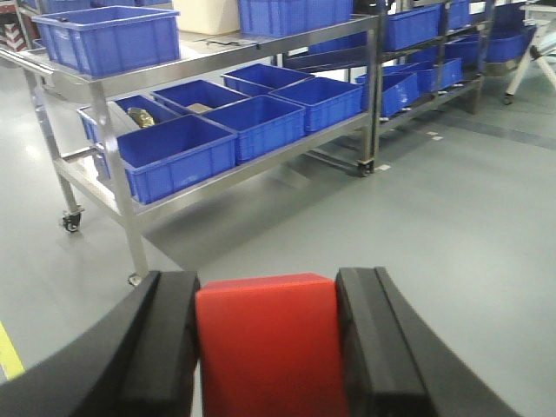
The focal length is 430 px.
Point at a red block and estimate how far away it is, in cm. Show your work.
Pixel: (271, 358)
Edge pixels: (200, 354), (339, 344)
Size in the image = √((339 - 200)² + (354 - 344)²) = 139 px
Physical size ≈ 3.1 cm
Depth = focal length · physical size / size in the image = 430 · 3.1 / 139 = 9.6 cm
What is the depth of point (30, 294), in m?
1.75
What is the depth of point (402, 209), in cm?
213.0
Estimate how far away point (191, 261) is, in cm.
186.7
